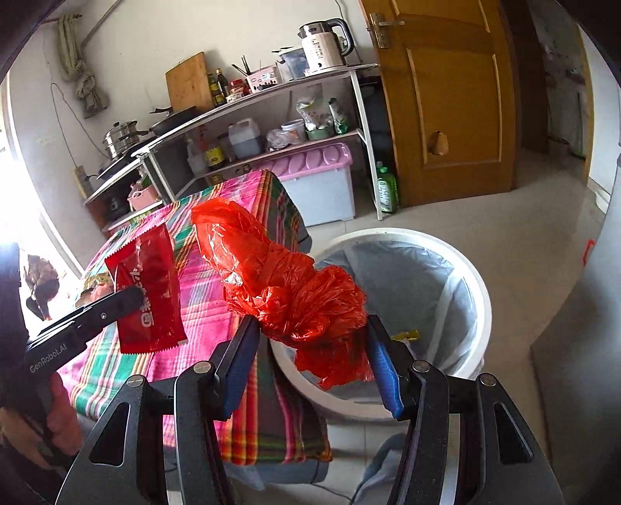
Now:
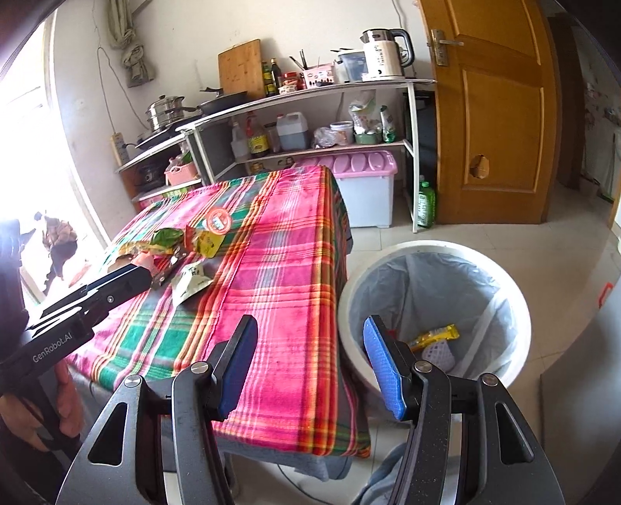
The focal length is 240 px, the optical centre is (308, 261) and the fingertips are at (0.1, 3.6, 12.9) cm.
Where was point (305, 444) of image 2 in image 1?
[225, 454]
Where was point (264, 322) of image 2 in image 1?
[193, 338]
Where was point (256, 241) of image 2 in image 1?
[193, 259]
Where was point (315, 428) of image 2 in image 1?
[232, 439]
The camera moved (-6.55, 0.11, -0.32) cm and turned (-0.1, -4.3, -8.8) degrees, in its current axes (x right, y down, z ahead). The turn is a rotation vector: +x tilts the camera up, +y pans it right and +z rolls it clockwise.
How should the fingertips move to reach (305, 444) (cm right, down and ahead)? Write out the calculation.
Same point in image 1: (225, 454)
Lens distortion: too large to triangulate
Depth ~ 12.5 cm
Right of the camera ~ -0.2 cm
Down from the camera ~ 12.1 cm
From the fingertips = (right, down, depth) - fingertips = (-0.2, 12.1, 12.5) - (0.1, 3.6, 12.9) = (-0.3, 8.5, -0.4) cm
Between the fingers? no
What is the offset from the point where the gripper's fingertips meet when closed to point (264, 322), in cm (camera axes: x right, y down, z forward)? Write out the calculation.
Same point in image 1: (193, 338)
Lens distortion: too large to triangulate
Depth ~ 21.7 cm
Right of the camera ~ -4.2 cm
Down from the camera ~ 5.7 cm
From the fingertips = (right, down, depth) - fingertips = (-4.2, 5.7, 21.7) - (0.1, 3.6, 12.9) = (-4.3, 2.1, 8.8) cm
Between the fingers? no
